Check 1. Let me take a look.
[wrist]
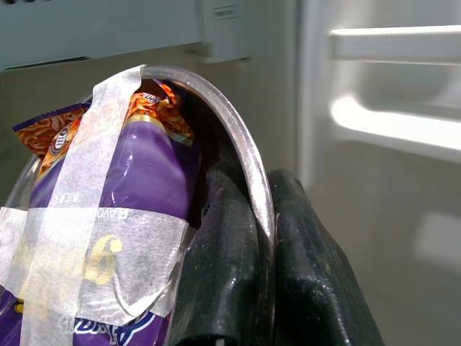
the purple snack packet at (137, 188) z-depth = 10.1 cm
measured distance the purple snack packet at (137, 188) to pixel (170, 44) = 24.5 cm
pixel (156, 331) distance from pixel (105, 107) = 9.0 cm
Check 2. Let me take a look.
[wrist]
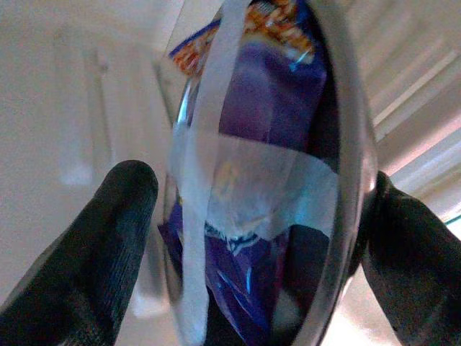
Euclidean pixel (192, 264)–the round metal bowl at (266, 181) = 4.4 cm
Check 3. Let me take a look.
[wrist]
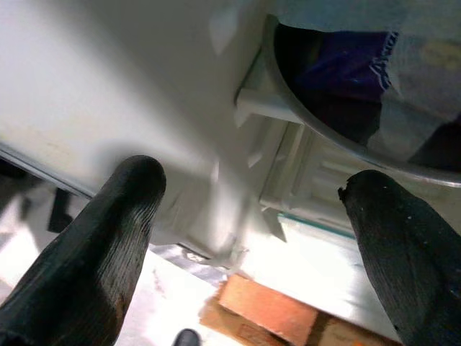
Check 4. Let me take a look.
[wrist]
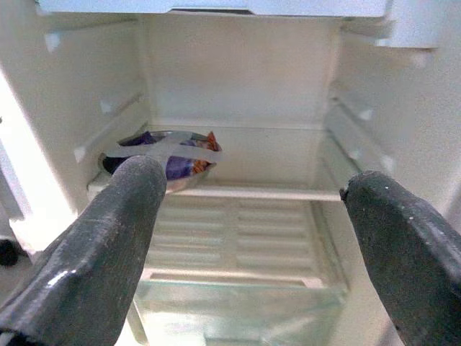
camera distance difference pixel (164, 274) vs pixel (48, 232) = 13.7 cm
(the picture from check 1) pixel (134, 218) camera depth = 9.8 cm
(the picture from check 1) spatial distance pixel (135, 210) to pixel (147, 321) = 3.5 cm
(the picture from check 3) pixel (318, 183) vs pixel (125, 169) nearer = Pixel (125, 169)
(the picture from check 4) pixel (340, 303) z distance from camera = 44.3 cm
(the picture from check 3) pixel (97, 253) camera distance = 6.0 cm
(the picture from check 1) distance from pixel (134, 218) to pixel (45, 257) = 3.8 cm
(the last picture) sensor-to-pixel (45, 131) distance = 29.2 cm
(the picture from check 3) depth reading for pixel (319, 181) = 29.3 cm
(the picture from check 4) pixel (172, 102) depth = 56.2 cm
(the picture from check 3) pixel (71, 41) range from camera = 8.7 cm
